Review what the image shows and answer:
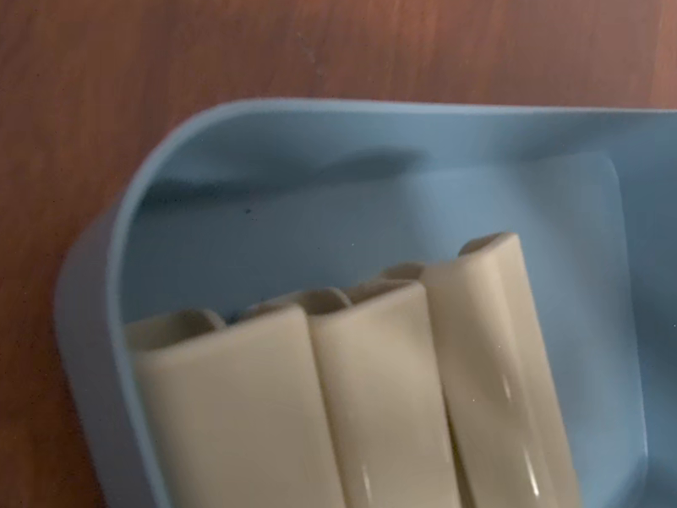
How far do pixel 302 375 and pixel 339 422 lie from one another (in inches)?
0.42

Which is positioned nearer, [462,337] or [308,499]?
[308,499]

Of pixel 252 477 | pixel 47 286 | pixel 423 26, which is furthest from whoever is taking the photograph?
pixel 423 26

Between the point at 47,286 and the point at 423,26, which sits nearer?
the point at 47,286

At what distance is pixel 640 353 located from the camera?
0.262m

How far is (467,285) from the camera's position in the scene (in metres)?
0.107

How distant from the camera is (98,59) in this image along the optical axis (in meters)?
0.116

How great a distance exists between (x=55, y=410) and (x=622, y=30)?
295 mm

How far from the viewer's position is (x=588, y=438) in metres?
0.223

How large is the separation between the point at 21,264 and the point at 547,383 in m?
0.096

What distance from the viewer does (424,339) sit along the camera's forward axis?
102 millimetres

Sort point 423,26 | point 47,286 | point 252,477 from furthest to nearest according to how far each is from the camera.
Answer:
point 423,26
point 47,286
point 252,477

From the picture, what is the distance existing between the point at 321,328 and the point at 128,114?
5.5cm

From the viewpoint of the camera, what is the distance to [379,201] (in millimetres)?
156

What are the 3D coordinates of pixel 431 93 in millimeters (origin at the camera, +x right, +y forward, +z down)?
(30, 176, -45)

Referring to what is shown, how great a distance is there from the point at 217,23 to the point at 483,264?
0.073 m

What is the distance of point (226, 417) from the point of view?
82mm

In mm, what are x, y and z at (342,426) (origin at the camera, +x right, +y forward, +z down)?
(1, 92, 27)

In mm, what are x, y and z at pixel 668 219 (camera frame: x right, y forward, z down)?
(155, 244, -16)

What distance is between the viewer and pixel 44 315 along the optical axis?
0.344 feet

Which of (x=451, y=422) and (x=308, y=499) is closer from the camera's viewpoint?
(x=308, y=499)

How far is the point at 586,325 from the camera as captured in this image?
0.228 meters

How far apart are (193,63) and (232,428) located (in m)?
0.074
